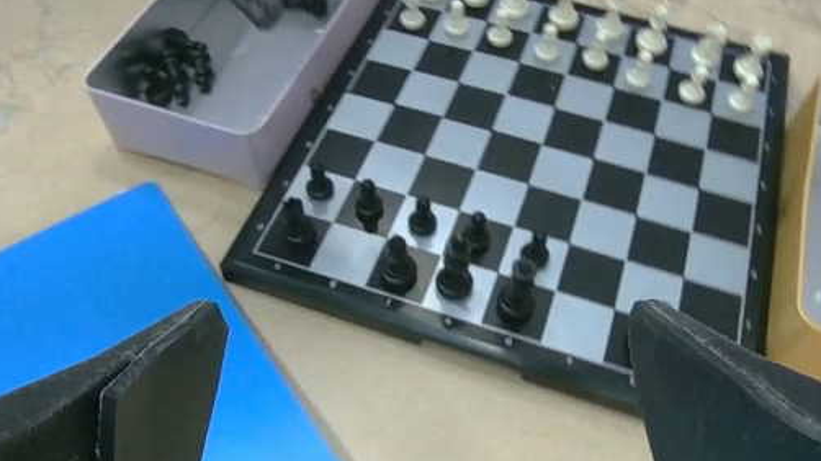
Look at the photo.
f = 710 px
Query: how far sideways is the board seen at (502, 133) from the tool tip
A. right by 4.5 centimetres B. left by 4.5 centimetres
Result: A. right by 4.5 centimetres
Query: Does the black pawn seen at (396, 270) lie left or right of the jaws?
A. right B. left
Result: B. left
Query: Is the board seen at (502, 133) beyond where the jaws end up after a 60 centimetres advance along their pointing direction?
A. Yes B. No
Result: B. No
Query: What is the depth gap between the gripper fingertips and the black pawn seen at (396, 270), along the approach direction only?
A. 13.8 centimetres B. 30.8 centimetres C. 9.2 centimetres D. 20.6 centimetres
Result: A. 13.8 centimetres
